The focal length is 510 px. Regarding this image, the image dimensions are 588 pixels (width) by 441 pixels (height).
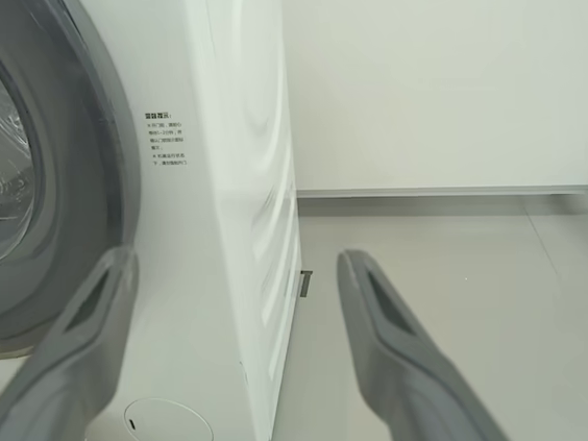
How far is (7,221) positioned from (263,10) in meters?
0.375

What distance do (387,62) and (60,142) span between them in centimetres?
69.3

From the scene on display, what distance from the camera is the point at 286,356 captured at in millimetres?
778

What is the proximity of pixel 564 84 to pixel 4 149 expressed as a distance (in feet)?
2.966

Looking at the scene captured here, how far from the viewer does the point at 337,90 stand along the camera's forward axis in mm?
965

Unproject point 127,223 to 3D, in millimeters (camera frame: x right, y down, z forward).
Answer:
(-137, 2, 406)

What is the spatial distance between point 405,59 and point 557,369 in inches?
21.30

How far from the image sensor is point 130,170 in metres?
0.385

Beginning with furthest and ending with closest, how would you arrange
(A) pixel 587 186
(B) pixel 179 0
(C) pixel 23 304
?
(A) pixel 587 186, (C) pixel 23 304, (B) pixel 179 0

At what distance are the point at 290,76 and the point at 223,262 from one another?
0.595 m

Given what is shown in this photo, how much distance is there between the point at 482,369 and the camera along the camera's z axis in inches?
29.66

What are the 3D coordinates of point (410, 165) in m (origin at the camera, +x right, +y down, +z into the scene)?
(0.216, -0.107, 1.035)

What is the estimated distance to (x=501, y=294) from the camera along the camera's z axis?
89.2cm

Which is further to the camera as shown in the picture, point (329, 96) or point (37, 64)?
point (329, 96)

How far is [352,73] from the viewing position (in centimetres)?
94.8

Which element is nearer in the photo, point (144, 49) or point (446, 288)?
point (144, 49)

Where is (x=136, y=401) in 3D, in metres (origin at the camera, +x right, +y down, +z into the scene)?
(-0.175, 0.200, 0.548)

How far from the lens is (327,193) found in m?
1.079

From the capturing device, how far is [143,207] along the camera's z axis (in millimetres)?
419

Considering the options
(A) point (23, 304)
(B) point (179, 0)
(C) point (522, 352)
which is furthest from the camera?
(C) point (522, 352)

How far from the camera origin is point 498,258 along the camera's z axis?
981 millimetres

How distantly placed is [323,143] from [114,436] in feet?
2.131
